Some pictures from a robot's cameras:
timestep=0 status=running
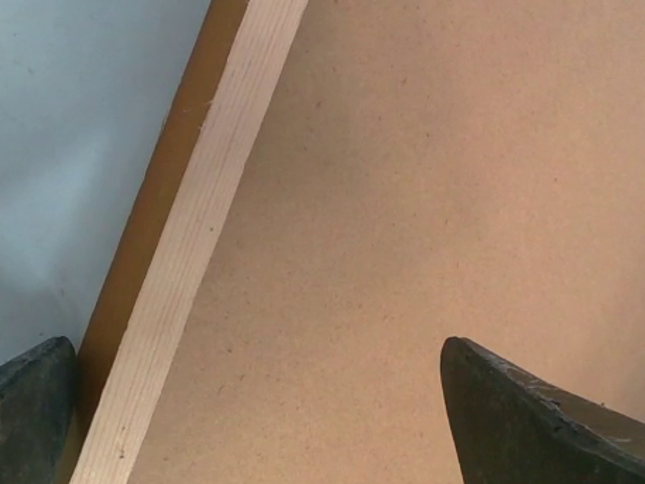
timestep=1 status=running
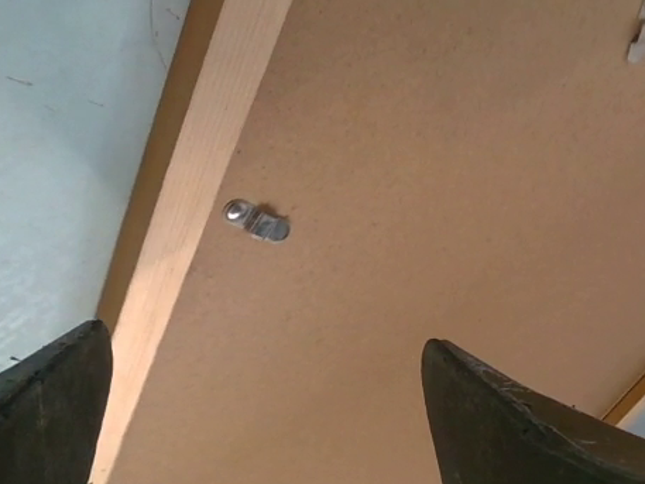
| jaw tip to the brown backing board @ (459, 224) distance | 10.1 cm. |
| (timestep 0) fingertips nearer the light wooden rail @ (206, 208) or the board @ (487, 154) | The light wooden rail. |
